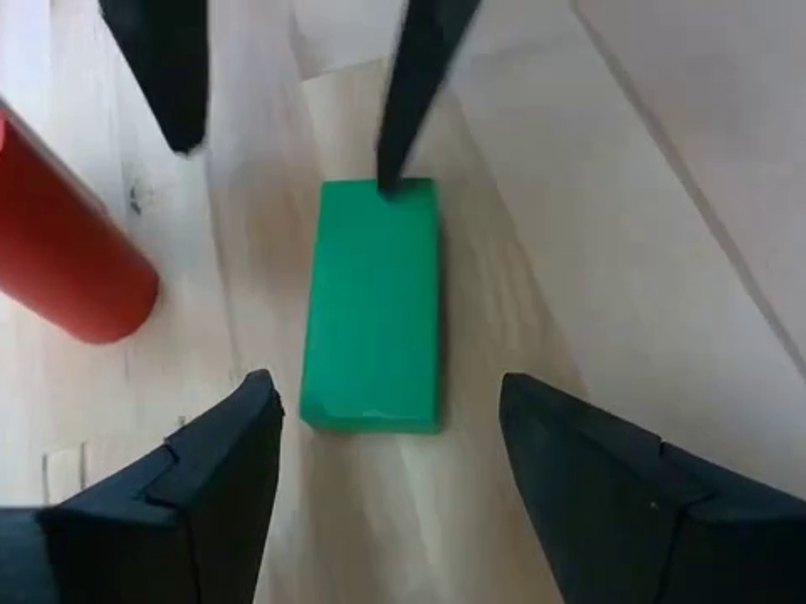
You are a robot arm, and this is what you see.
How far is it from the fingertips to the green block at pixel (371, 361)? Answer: Approx. 1.1 cm.
